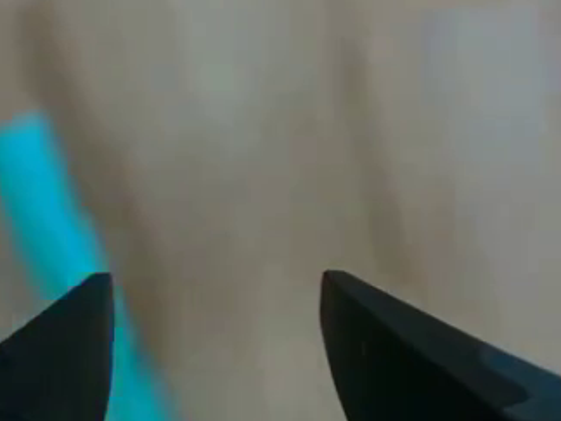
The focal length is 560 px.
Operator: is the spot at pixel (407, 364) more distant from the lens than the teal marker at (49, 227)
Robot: no
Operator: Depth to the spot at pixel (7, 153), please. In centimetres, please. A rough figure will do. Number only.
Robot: 13
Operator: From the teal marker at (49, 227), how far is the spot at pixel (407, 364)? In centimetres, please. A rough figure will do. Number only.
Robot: 9
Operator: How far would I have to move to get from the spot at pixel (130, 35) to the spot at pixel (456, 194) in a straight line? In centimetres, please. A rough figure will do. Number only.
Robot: 9
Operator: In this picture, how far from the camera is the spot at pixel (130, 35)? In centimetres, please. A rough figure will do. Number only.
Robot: 14
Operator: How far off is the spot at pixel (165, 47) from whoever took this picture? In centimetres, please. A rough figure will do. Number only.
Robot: 14
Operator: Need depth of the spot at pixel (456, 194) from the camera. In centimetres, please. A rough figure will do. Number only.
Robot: 15
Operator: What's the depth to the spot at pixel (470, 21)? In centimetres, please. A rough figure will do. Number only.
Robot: 15
